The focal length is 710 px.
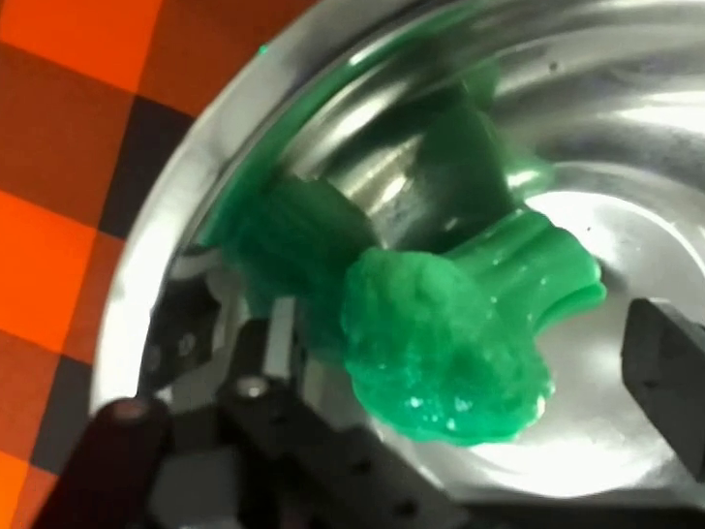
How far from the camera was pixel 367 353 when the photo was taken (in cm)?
15.7

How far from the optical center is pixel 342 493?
90mm

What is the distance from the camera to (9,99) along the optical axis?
0.651 ft

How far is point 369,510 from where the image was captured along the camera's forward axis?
0.087m

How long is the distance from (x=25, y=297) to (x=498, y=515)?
17.1 centimetres

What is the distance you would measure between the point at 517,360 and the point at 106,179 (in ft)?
0.411

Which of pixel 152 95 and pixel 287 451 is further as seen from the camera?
pixel 152 95

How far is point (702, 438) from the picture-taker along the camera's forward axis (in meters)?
0.137

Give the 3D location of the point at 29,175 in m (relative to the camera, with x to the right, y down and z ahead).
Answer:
(-0.094, -0.026, 0.204)

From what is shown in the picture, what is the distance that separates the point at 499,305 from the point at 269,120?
7.2 centimetres

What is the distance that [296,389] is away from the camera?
0.128 meters

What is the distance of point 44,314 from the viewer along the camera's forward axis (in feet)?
0.703

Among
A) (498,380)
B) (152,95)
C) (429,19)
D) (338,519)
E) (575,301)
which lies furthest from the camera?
(152,95)

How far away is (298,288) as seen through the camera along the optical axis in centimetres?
16.0

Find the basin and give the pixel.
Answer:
[583, 66]

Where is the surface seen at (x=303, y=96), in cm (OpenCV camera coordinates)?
(-0.8, -2.8, 11.6)
